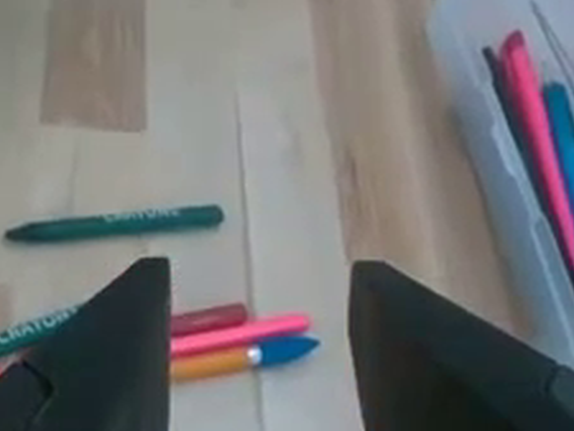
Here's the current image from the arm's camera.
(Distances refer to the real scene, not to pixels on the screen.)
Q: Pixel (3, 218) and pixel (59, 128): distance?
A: Best guess: 4.9 centimeters.
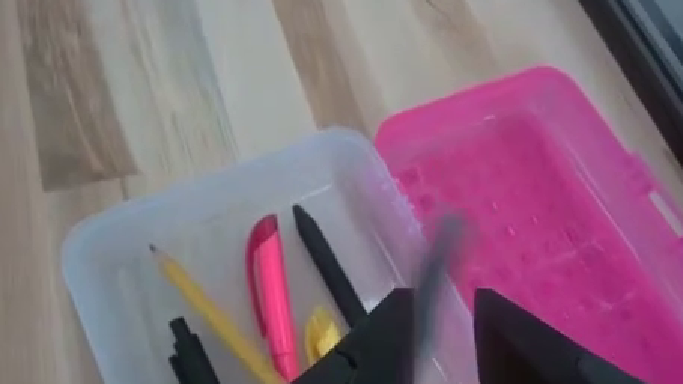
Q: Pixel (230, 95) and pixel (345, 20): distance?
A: Best guess: 9.1 centimeters.
